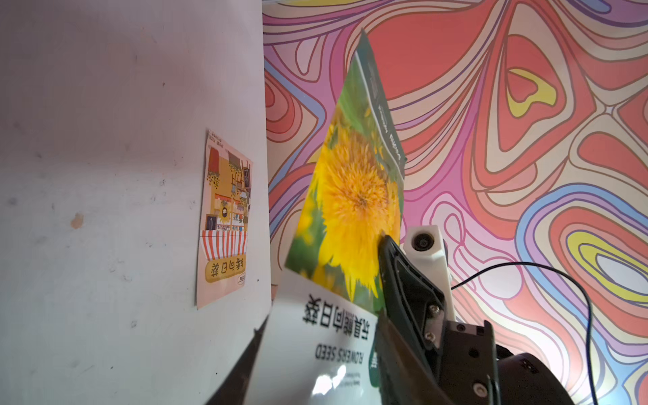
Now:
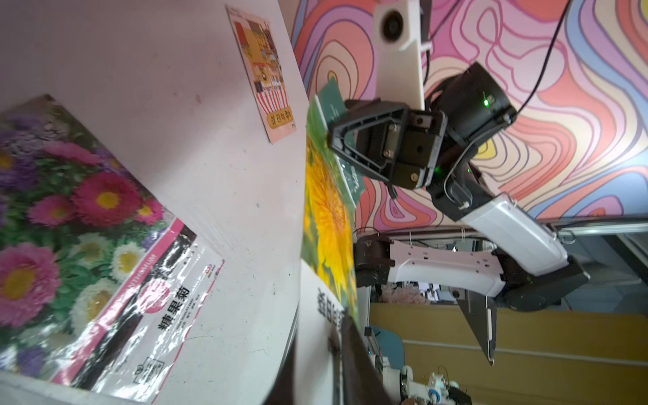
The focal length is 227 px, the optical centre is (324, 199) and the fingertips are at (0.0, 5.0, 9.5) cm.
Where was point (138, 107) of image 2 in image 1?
out of view
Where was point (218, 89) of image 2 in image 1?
[130, 212]
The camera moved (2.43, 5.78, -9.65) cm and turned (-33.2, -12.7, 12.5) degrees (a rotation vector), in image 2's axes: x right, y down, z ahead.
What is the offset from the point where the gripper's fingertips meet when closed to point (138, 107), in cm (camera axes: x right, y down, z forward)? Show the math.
In image 1: out of view, so can't triangulate
Depth: about 17.9 cm
Right of the camera: about -14.8 cm
Down from the camera: about -6.8 cm
Offset = (right, down, depth) - fingertips = (-14.8, -6.8, 17.9) - (0.0, 5.0, 9.5) = (-14.8, -11.8, 8.4) cm
Would closing now pinch that exact spot? no
